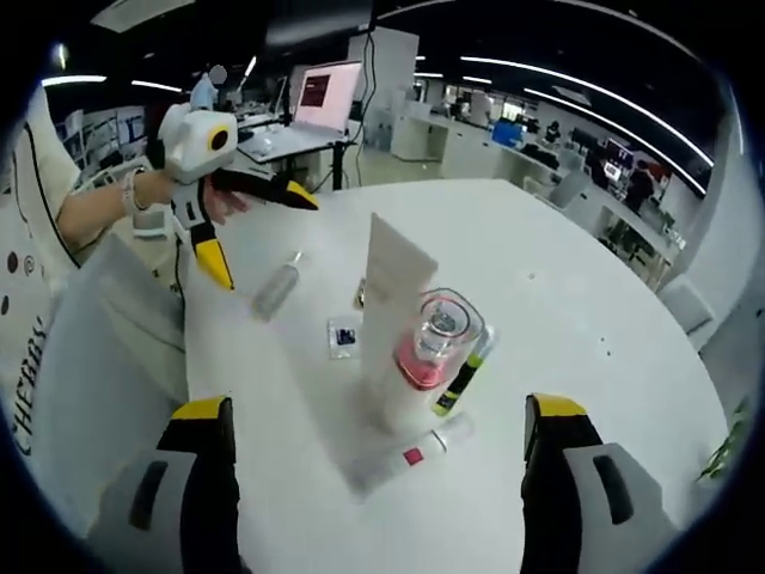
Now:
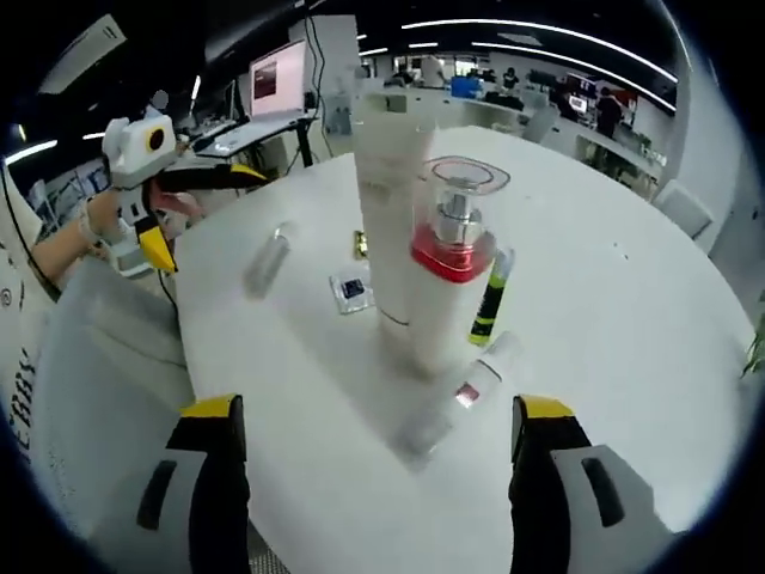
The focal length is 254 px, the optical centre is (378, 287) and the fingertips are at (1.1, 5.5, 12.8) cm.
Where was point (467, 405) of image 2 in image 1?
[411, 464]
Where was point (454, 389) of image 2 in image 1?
[404, 450]
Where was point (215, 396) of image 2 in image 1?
[206, 398]
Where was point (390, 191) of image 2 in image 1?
[390, 298]
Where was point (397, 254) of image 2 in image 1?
[384, 342]
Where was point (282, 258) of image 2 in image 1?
[290, 290]
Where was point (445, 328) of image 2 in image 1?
[405, 409]
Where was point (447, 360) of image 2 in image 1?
[406, 425]
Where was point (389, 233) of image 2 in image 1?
[381, 326]
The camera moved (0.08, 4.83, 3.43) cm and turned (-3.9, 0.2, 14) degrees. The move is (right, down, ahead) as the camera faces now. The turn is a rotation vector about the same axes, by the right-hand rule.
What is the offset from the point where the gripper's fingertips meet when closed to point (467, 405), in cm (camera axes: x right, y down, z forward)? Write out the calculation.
Match in image 1: (411, 464)
Lens distortion: too large to triangulate
Estimated depth: about 15.6 cm
Right of the camera: about 6.2 cm
Down from the camera: about 8.2 cm
From the fingertips = (right, down, depth) - fingertips = (6.2, 8.2, 15.6) - (1.1, 5.5, 12.8) = (5.1, 2.7, 2.8) cm
Between the fingers? no
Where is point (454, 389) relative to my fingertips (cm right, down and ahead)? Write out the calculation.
Match in image 1: (404, 450)
Lens distortion: too large to triangulate
Estimated depth: about 16.7 cm
Right of the camera: about 5.5 cm
Down from the camera: about 7.3 cm
From the fingertips = (right, down, depth) - fingertips = (5.5, 7.3, 16.7) - (1.1, 5.5, 12.8) = (4.4, 1.8, 3.9) cm
Between the fingers? no
